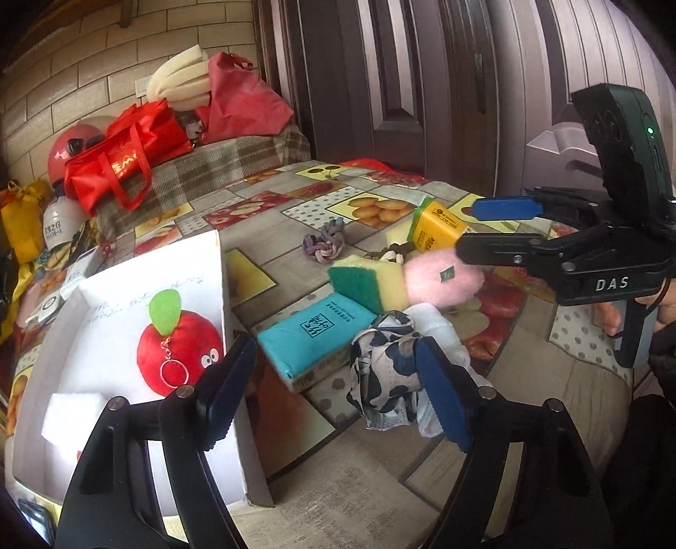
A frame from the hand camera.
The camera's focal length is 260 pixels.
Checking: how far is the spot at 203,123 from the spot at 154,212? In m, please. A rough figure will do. Around 0.36 m, point to point.
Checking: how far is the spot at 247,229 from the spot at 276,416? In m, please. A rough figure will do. Around 0.31 m, point to point.
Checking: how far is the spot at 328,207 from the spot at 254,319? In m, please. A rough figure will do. Around 0.26 m, point to point.
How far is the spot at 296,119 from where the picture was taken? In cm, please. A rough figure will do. I'd estimate 84 cm.
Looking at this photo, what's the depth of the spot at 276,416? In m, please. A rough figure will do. It's 0.15 m away.
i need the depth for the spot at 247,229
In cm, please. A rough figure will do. It's 39 cm away.
